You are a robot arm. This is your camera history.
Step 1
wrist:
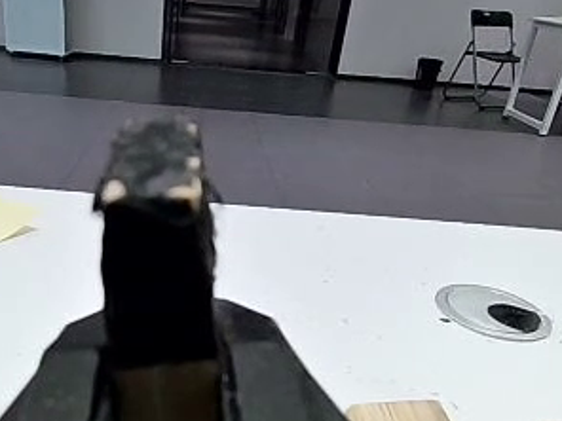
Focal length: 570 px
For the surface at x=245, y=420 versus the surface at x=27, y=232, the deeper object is the surface at x=27, y=232.
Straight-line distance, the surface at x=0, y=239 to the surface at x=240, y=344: 28.0 centimeters.
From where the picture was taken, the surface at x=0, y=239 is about 30.9 centimeters away.
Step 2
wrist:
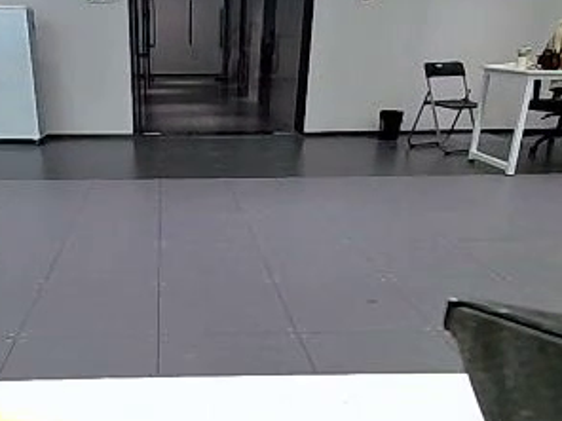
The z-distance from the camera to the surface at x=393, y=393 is 41.3 centimeters.
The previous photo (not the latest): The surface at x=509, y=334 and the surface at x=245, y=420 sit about 26.6 centimeters from each other.
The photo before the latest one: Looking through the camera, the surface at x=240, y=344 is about 7.4 centimeters away.
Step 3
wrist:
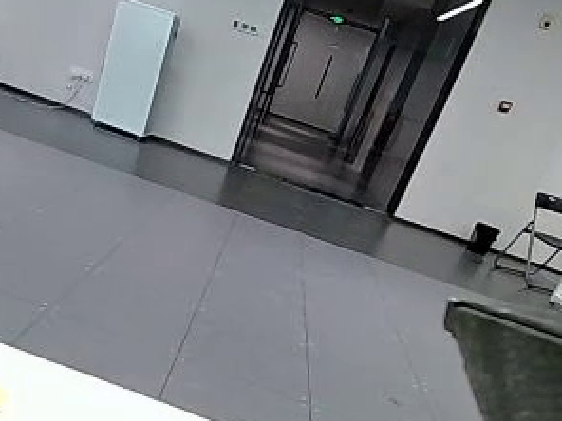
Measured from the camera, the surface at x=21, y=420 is 34.4 centimeters away.
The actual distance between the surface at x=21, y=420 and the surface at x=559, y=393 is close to 35.8 centimeters.
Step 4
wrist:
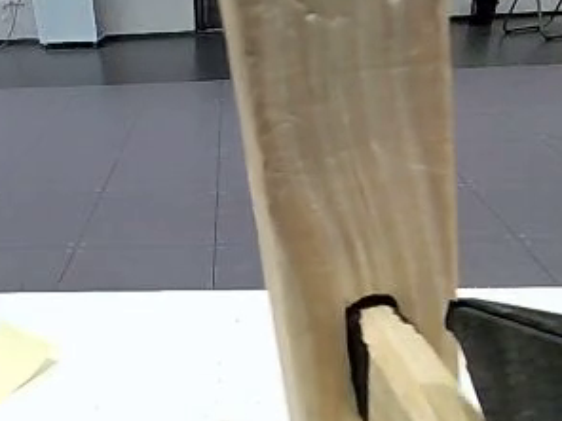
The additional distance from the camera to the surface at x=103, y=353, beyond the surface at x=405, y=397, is 23.4 centimeters.
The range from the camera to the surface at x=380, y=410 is 10.7 centimeters.
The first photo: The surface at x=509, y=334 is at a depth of 29.7 centimeters.
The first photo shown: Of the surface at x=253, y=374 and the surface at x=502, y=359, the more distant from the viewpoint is the surface at x=502, y=359.
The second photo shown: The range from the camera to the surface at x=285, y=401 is 39.3 centimeters.
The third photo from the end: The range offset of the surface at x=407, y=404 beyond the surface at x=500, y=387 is 31.5 centimeters.
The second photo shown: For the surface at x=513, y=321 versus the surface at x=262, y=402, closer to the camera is the surface at x=513, y=321.
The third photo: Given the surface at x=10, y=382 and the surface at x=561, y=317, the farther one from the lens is the surface at x=10, y=382.
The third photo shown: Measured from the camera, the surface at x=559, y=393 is 7.2 centimeters away.
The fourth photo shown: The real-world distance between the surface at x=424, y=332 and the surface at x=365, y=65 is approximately 5.5 centimeters.
